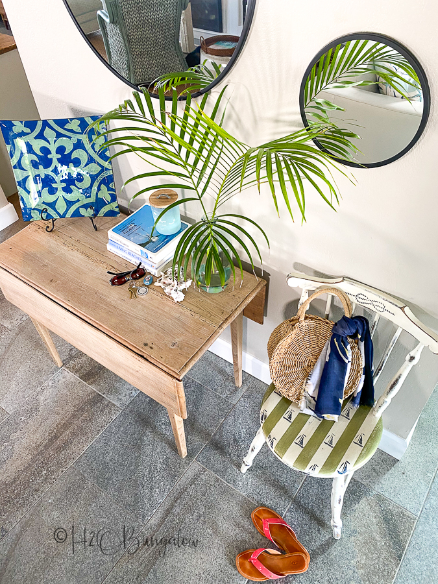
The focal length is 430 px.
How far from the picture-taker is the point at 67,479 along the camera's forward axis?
1728mm

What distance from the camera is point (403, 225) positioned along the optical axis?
1.18 meters

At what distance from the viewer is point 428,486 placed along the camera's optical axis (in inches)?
65.9

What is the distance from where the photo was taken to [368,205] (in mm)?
1214

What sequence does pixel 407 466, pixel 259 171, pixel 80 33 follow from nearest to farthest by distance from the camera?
pixel 259 171 → pixel 80 33 → pixel 407 466

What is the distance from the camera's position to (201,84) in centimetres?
126

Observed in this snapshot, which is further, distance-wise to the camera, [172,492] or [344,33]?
[172,492]

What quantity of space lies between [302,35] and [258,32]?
0.42 ft

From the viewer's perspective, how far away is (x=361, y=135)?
3.58ft

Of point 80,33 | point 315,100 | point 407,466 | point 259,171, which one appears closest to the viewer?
point 259,171

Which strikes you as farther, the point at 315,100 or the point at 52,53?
the point at 52,53

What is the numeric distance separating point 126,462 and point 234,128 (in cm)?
136

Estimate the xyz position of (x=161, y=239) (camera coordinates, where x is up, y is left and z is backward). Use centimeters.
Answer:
(19, 21, -157)

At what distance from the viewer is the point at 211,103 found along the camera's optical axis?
1324 millimetres

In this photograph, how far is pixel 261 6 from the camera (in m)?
1.06

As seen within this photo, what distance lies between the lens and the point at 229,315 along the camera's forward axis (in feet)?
4.78

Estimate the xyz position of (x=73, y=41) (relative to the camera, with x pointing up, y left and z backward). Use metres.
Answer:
(0.88, 0.51, -1.50)

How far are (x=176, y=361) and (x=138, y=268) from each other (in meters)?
0.43

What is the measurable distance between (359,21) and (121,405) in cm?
169

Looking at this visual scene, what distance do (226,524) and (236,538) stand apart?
58 millimetres

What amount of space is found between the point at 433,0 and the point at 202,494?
1689 mm

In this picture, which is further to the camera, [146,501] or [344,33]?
[146,501]

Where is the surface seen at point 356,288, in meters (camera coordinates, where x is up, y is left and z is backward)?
(0.01, -0.42, -1.31)
